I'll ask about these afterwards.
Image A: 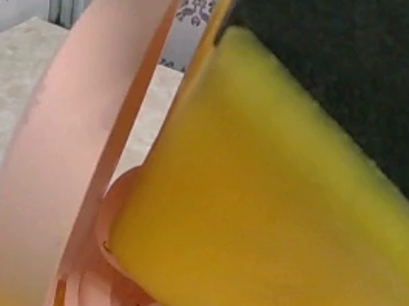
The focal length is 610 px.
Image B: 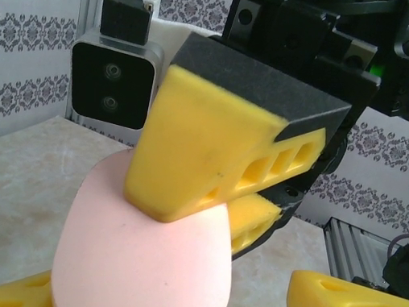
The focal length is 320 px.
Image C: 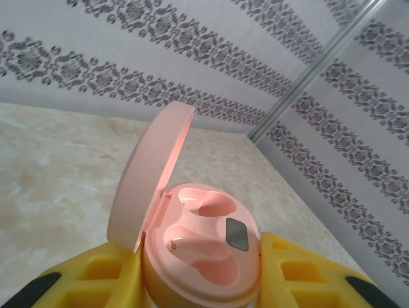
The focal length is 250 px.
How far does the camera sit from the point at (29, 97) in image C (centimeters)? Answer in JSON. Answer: {"estimate_cm": 41.0}
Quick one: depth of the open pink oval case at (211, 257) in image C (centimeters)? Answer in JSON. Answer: {"estimate_cm": 7.9}
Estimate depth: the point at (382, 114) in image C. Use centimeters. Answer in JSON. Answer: {"estimate_cm": 71.9}
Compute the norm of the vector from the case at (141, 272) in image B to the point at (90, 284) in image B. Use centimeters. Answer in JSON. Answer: {"estimate_cm": 1.1}
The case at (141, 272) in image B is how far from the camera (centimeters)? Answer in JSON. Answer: {"estimate_cm": 6.9}
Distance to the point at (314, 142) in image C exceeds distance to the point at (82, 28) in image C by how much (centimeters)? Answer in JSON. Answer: {"estimate_cm": 46.5}
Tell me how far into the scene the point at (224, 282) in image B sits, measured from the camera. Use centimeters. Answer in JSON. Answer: {"estimate_cm": 7.2}
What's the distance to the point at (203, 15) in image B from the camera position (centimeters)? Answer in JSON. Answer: {"estimate_cm": 71.3}
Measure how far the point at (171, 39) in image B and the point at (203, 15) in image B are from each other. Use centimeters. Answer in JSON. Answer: {"estimate_cm": 60.5}
